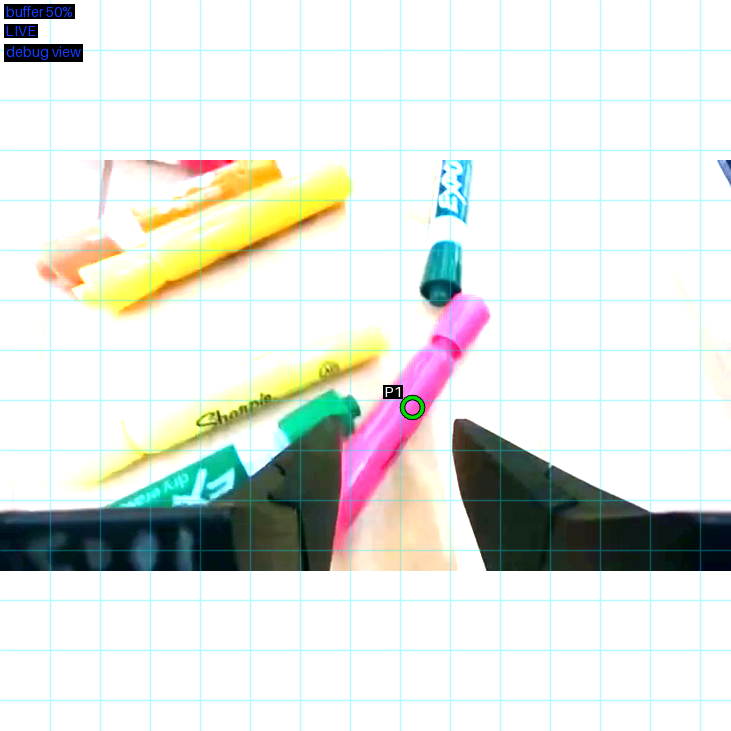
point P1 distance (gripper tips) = 0.031 metres
